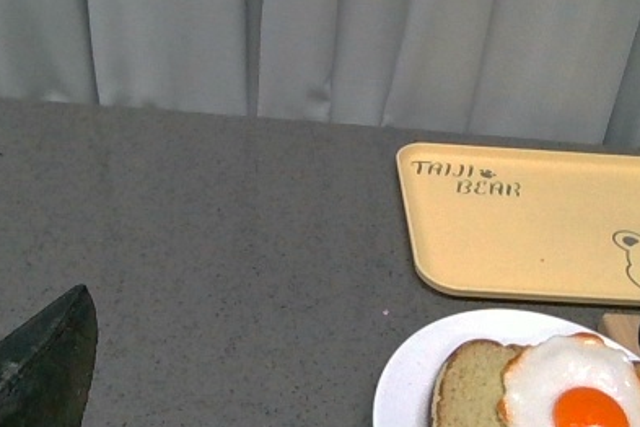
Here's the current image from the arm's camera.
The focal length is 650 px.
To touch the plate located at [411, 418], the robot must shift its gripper 0.055 metres right, 0.250 metres down and 0.193 metres forward.
